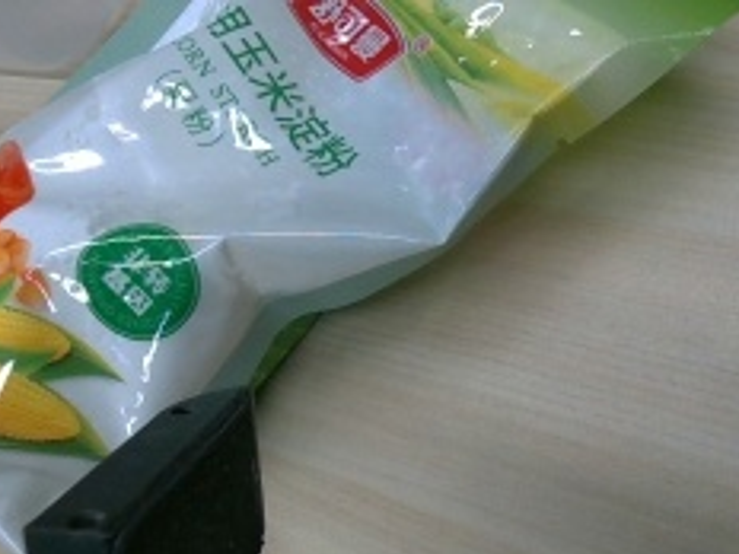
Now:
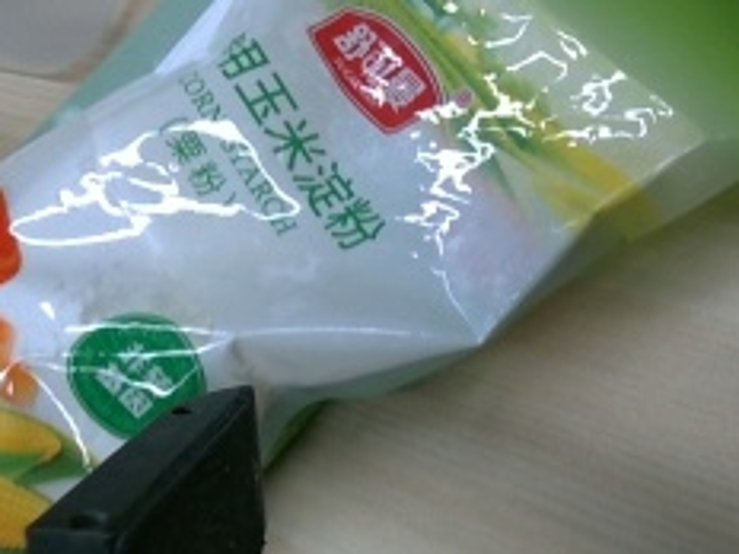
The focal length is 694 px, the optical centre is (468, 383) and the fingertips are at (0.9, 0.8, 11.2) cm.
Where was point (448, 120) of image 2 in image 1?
[410, 64]
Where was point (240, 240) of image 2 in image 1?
[229, 171]
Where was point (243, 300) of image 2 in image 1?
[232, 214]
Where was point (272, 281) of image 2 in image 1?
[258, 200]
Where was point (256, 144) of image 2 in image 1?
[241, 91]
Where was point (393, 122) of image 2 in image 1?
[362, 71]
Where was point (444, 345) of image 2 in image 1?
[413, 246]
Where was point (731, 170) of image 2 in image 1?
[652, 70]
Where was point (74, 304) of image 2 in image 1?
[82, 220]
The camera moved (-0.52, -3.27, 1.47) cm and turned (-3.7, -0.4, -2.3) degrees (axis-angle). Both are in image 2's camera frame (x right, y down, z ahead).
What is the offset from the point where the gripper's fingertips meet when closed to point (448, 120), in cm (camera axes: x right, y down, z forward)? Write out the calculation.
Match in image 1: (410, 64)
Lens distortion: small
Corrected for the turn = (410, 64) rotated by (3.7, 0.4, 2.3) degrees = (427, 6)
Disparity in y = 6 - 120 = -114 px
Pixels from centre = 6 - 383 = -377 px
Depth = (focal length × move down - pixels from centre × move ahead) / disparity = (694 × (-3.27) - (-377) × 1.47) / (-114) = (-2269.38 - (-554.19)) / (-114) = -1715.19 / (-114) = 15.0 cm
Right of the camera = (x - centre x) × depth / focal length = (448 - 468) × 15.0 / 694 = -0.4 cm
Down from the camera = (y - centre y) × depth / focal length = (120 - 383) × 15.0 / 694 = -5.7 cm
Offset = (right, down, depth) - fingertips = (-0.4, -5.7, 15.0) - (0.9, 0.8, 11.2) = (-1.3, -6.5, 3.8) cm
Would closing now pinch that exact spot? no
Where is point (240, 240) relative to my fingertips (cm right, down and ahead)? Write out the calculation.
Match in image 1: (229, 171)
Lens distortion: small
Corrected for the turn = (229, 171) rotated by (3.7, 0.4, 2.3) degrees = (239, 112)
Disparity in y = 112 - 240 = -128 px
Pixels from centre = 112 - 383 = -271 px
Depth = (focal length × move down - pixels from centre × move ahead) / disparity = (694 × (-3.27) - (-271) × 1.47) / (-128) = (-2269.38 - (-398.37)) / (-128) = -1871.01 / (-128) = 14.6 cm
Right of the camera = (x - centre x) × depth / focal length = (240 - 468) × 14.6 / 694 = -4.8 cm
Down from the camera = (y - centre y) × depth / focal length = (240 - 383) × 14.6 / 694 = -3.0 cm
Offset = (right, down, depth) - fingertips = (-4.8, -3.0, 14.6) - (0.9, 0.8, 11.2) = (-5.7, -3.8, 3.4) cm
Would closing now pinch that exact spot? no
